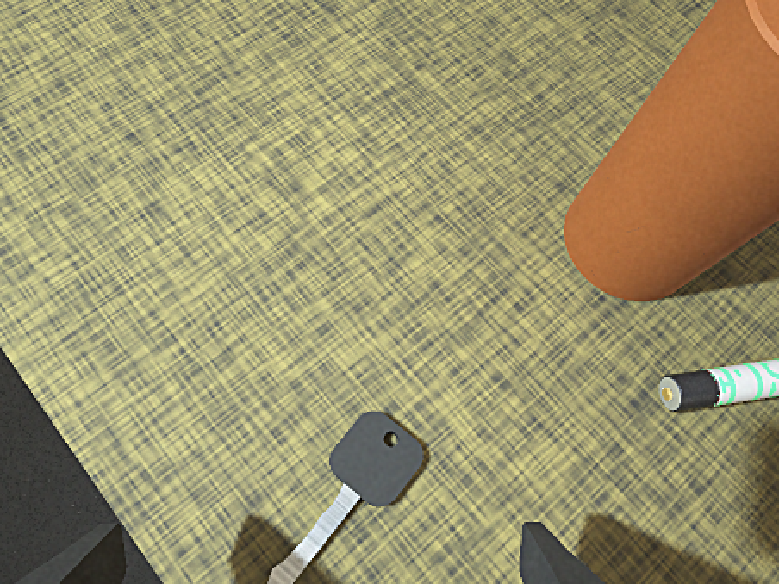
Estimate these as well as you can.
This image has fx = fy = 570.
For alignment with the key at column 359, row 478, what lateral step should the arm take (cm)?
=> I'd say 0.6 cm to the right.
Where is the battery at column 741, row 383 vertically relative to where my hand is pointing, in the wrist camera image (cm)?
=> About 1.7 cm up.
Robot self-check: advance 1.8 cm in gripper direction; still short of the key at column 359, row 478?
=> Yes
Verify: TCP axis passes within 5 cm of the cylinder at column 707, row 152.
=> No
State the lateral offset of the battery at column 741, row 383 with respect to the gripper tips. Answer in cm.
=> 11.1 cm to the right.
